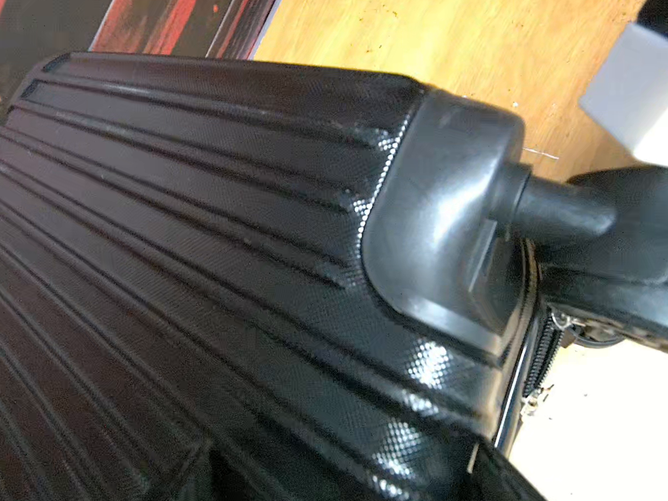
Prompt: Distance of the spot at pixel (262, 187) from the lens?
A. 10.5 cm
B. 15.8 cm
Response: A

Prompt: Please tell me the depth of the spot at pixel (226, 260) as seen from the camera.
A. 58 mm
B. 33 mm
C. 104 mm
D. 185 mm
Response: C

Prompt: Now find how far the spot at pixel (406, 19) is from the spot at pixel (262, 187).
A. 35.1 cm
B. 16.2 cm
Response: A

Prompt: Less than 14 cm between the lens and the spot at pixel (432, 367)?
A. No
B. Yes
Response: B

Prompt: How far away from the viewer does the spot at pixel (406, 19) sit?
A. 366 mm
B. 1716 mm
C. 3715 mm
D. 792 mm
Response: A

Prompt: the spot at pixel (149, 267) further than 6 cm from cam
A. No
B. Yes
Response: B

